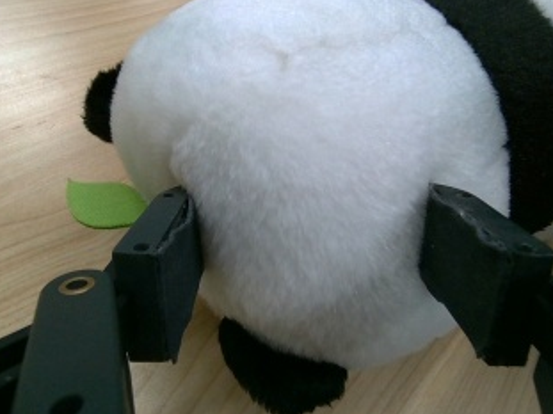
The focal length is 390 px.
Estimate the camera's range to the small green felt leaf seen at <104, 203>.
a: 18 cm
b: 7 cm
c: 27 cm
d: 11 cm
-> a
Which is nearer to us in this shot, the spot at pixel <111, 196> or the spot at pixel <381, 274>?
a: the spot at pixel <111, 196>
b: the spot at pixel <381, 274>
-> b
Relative to the camera, is the spot at pixel <552, 171> farther off than the spot at pixel <466, 356>?
a: No
b: Yes
-> a
